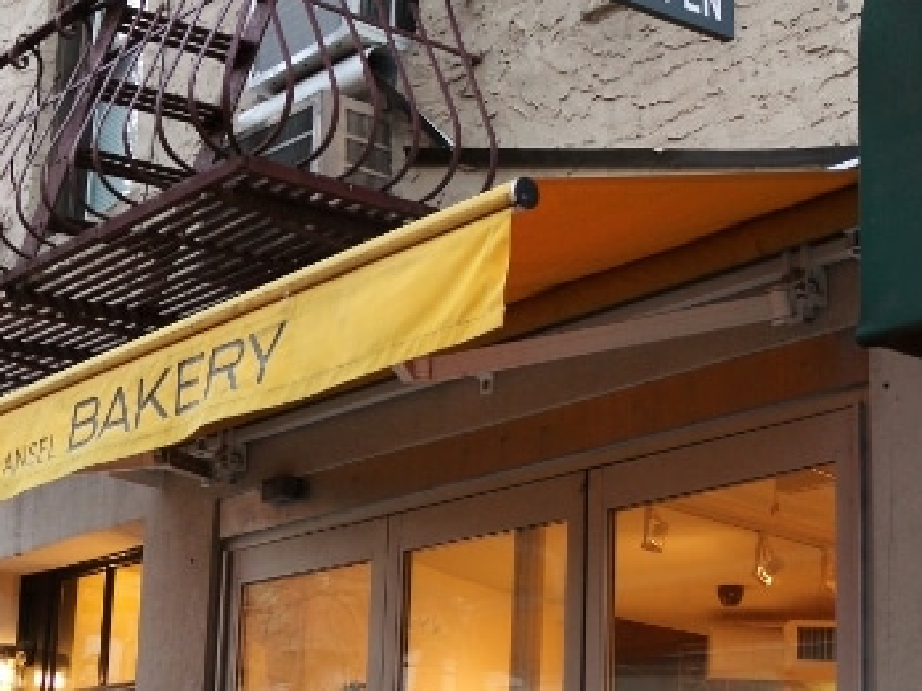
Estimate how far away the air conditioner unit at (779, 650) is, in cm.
578.1
